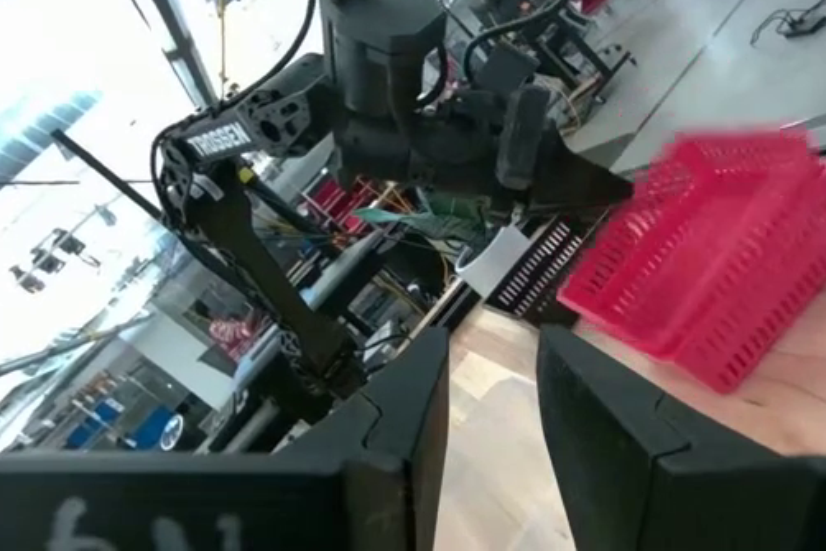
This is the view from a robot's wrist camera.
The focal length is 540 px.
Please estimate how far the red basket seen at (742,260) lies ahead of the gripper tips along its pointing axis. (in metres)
0.179 metres from the fingertips.

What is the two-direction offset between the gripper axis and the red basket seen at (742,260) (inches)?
It's 6.0 inches to the right and 1.9 inches down.

